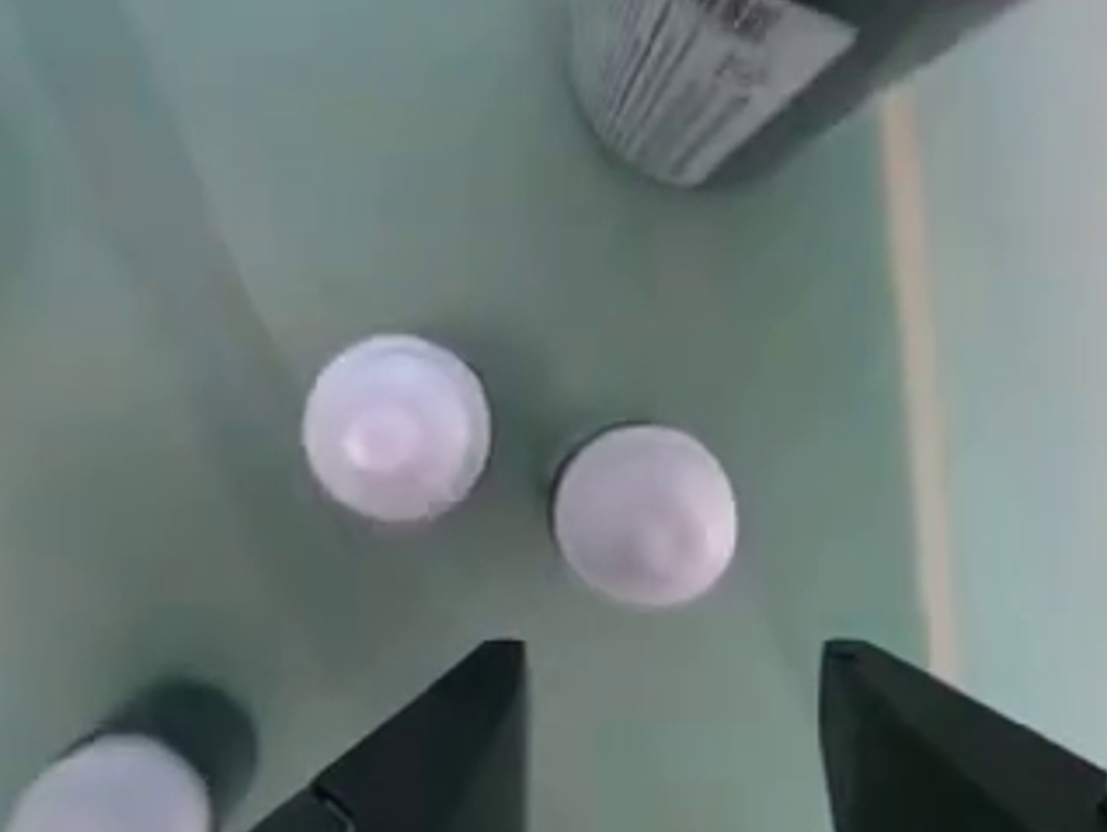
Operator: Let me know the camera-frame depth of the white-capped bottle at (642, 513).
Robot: About 0.103 m
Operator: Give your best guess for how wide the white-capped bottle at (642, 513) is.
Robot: About 0.018 m
